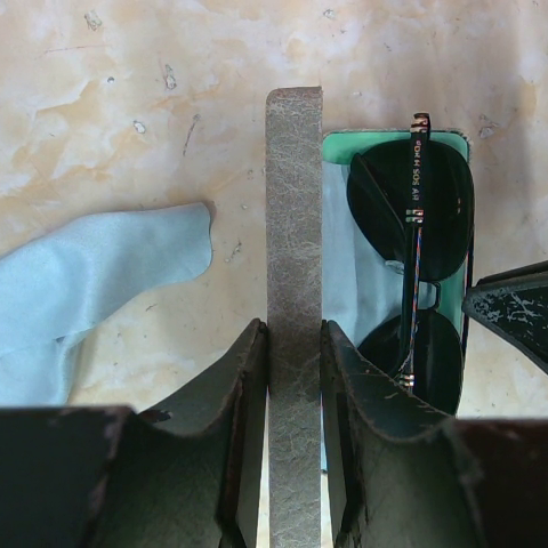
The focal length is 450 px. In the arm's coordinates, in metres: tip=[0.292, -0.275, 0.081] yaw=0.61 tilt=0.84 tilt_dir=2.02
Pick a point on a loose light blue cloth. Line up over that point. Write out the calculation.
Loose light blue cloth: at (58, 291)
Going straight down, the gripper lands at: (295, 332)
Offset right in the picture ≈ -0.090 m
Offset up in the picture ≈ 0.011 m
Picture right, in the arm's axes = (cos(yaw), sin(yaw)) = (cos(0.61), sin(0.61)) = (0.820, 0.573)
Picture up, in the arm's axes = (-sin(yaw), cos(yaw)) = (-0.573, 0.820)
Move = offset right × picture right + offset up × picture up = -0.090 × (0.820, 0.573) + 0.011 × (-0.573, 0.820) = (-0.080, -0.043) m
Goal = tip + move = (0.292, -0.275) + (-0.080, -0.043) = (0.212, -0.318) m
Distance to move = √((-0.080)² + (-0.043)²) = 0.091 m
Lined up before the move (within 0.02 m)? 0.091 ≥ 0.02, so no
